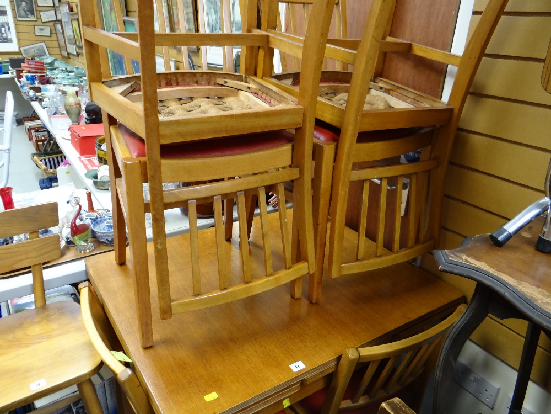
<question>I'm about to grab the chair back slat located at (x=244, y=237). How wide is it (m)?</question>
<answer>0.02m</answer>
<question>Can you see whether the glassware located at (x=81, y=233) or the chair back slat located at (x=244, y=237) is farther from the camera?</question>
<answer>the glassware</answer>
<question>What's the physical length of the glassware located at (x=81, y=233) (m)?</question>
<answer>0.16m</answer>
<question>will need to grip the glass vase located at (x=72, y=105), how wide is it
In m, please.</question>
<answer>0.10m</answer>
